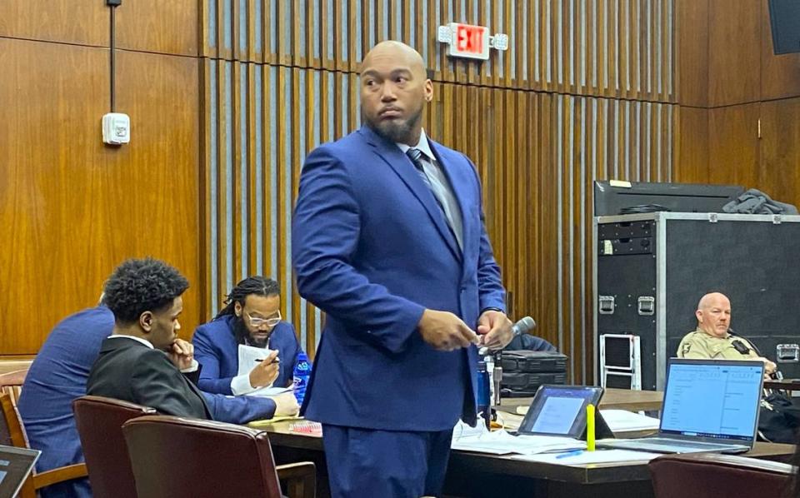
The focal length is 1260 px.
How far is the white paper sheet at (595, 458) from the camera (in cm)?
269.3
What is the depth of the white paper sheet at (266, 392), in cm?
416.8
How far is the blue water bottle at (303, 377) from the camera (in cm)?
444.9
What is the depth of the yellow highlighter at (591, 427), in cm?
290.6
